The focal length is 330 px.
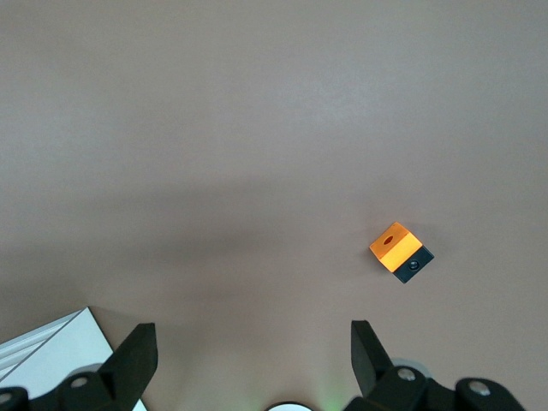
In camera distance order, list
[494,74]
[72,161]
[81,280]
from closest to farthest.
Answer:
[494,74] < [72,161] < [81,280]

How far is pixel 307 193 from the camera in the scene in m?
0.626

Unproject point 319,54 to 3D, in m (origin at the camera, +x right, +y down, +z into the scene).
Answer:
(0.076, -0.265, 0.573)

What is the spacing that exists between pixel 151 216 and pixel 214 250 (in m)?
0.138

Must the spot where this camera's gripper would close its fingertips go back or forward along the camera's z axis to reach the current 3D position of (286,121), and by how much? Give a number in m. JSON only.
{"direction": "forward", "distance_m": 0.435}

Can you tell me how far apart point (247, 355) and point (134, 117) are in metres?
0.530

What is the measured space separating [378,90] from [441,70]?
11.3 cm

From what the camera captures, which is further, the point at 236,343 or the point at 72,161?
the point at 236,343

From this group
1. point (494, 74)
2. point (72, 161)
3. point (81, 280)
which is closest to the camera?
point (494, 74)

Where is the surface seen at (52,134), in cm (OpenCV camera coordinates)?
(-41.9, -13.5, 61.5)

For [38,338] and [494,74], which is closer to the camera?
[494,74]

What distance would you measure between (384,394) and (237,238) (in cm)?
56.4

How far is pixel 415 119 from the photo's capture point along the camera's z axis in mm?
592

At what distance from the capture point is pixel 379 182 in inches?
24.34

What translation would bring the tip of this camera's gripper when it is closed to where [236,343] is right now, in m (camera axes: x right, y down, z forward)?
(-0.072, 0.230, 0.534)

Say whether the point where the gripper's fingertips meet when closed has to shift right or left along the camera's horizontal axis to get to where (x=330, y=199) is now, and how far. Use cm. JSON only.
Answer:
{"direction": "right", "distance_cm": 11.4}

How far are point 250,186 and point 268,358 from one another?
1.219 ft

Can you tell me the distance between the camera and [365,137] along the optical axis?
0.602m

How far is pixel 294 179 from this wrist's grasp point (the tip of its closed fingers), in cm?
47.3

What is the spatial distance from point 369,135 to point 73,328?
660 mm

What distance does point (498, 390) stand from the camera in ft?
0.309

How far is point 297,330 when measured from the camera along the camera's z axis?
0.688 m

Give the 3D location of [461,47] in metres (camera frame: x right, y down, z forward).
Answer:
(0.320, -0.274, 0.565)

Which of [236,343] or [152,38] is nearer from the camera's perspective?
[152,38]

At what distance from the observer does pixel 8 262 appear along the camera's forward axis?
671 mm

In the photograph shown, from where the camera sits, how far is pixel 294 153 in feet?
2.005

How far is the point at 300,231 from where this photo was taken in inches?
25.29
